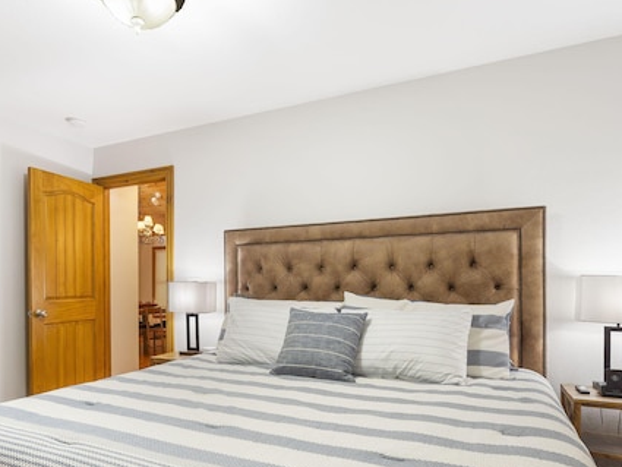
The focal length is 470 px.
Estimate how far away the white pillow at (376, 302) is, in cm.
262.1
